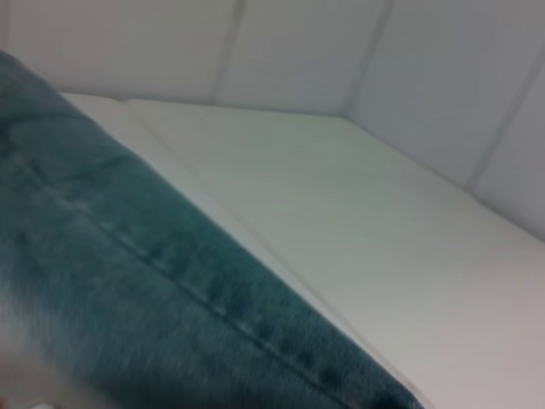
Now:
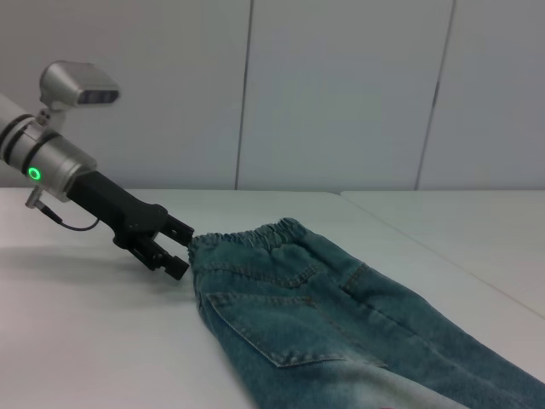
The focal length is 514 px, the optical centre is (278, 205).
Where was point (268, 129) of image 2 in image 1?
[41, 21]
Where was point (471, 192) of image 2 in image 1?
[269, 115]
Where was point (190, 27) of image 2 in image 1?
out of view
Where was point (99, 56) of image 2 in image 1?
out of view
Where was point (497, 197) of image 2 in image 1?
[292, 123]
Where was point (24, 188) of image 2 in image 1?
out of view
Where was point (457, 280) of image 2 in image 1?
[218, 216]
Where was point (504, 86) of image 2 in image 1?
[308, 12]
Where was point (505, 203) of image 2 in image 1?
[296, 130]
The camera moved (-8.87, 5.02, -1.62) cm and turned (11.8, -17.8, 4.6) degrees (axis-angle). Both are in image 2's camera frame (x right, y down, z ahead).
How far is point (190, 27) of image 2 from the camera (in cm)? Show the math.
Match in image 1: out of view, so can't triangulate
Estimated depth ≈ 78.8 cm
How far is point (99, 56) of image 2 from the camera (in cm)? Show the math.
Match in image 1: out of view, so can't triangulate
Estimated depth ≈ 76.8 cm
